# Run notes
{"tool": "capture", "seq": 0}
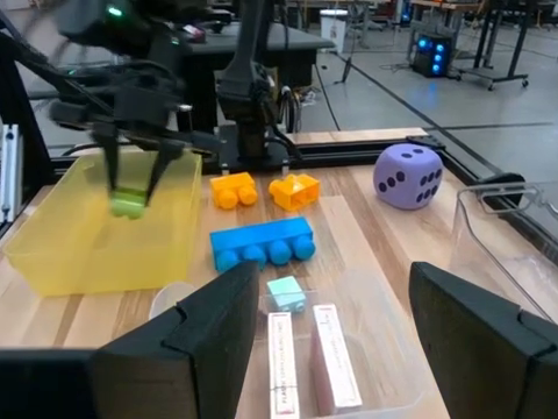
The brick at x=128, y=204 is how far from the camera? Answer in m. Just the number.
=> 0.431
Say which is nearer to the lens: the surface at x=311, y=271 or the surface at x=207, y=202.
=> surface at x=311, y=271
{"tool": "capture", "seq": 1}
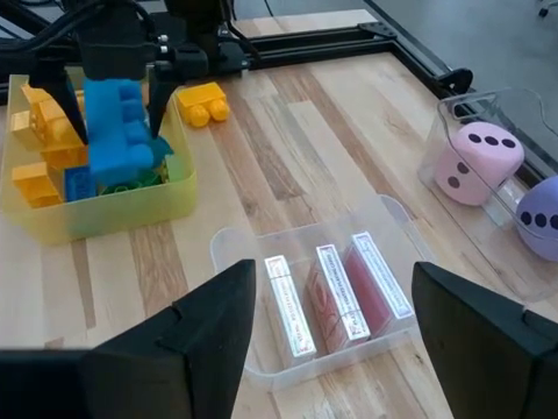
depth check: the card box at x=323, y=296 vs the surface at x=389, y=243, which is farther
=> surface at x=389, y=243
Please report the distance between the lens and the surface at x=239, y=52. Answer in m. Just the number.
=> 0.642
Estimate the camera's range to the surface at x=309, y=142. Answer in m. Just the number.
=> 0.555
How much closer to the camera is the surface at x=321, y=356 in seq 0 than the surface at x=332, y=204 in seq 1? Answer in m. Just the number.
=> 0.187
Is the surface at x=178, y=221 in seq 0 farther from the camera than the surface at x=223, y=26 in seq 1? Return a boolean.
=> false
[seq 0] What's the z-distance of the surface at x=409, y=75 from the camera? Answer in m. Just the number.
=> 4.719
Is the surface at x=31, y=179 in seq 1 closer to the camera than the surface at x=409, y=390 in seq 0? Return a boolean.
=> false
